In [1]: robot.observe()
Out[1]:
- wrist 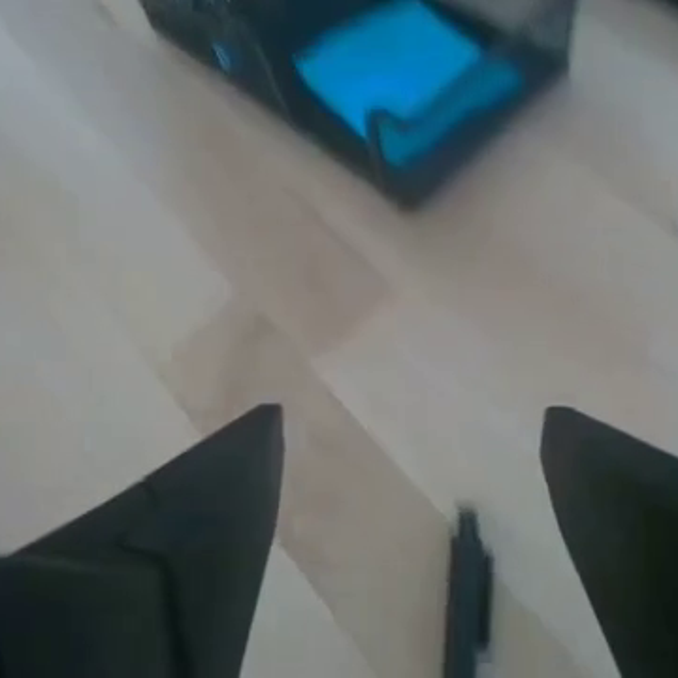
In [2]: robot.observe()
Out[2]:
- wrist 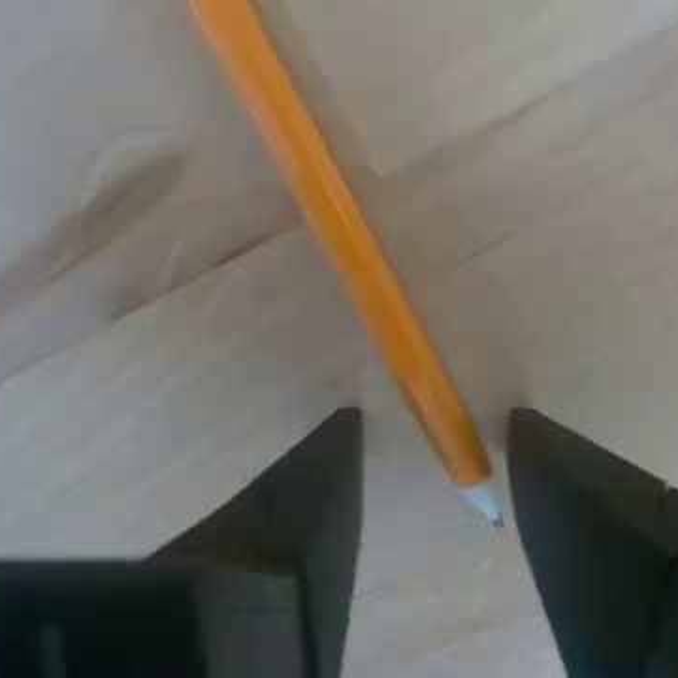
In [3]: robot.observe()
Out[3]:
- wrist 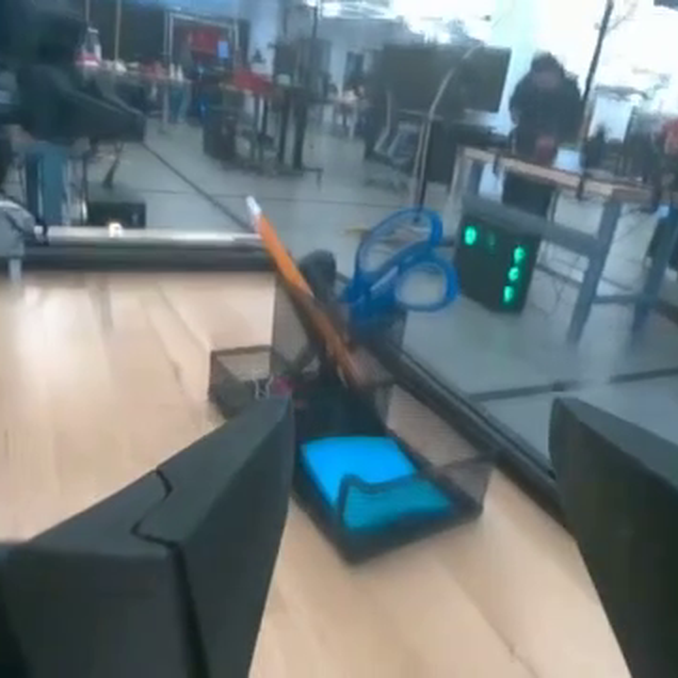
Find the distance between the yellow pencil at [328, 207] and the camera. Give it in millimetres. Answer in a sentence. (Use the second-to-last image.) That's 86 mm.
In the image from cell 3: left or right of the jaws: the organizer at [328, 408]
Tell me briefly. Looks like left.
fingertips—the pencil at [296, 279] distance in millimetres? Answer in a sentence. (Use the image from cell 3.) The gap is 358 mm.
